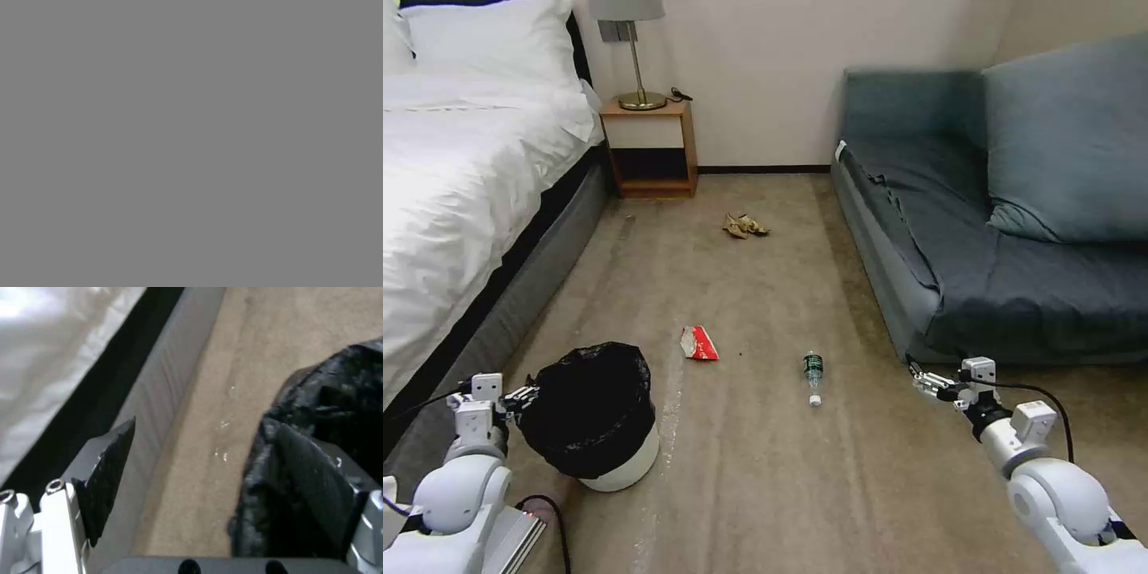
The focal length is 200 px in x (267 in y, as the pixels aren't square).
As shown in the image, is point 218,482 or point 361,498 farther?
point 218,482

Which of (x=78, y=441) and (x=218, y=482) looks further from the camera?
(x=218, y=482)

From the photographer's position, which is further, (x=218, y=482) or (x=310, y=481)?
(x=218, y=482)

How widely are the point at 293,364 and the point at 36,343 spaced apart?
61.4cm

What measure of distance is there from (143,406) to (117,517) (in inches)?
7.68

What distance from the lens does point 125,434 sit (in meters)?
0.13

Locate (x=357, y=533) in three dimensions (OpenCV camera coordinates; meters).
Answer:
(0.073, 0.034, 0.085)

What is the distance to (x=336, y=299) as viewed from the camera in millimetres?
686

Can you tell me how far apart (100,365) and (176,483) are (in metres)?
0.28

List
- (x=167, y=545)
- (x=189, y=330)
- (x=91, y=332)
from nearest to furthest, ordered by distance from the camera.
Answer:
(x=91, y=332) → (x=167, y=545) → (x=189, y=330)

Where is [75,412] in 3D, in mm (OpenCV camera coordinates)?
(-181, -21, 303)

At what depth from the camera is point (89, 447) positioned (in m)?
0.10

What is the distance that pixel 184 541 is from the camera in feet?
1.37

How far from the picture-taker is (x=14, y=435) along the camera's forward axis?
21.4 centimetres

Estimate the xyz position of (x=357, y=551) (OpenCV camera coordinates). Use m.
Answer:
(0.072, 0.040, 0.083)

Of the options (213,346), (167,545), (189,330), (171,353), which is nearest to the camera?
(167,545)

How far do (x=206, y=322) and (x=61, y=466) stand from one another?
69.8 cm

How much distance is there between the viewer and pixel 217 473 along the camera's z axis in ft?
1.57

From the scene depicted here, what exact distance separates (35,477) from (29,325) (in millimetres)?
142

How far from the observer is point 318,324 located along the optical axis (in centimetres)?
64.6

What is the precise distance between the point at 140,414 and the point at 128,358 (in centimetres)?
9.8

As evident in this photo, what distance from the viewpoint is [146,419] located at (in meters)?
0.48

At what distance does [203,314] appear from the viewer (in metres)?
0.78
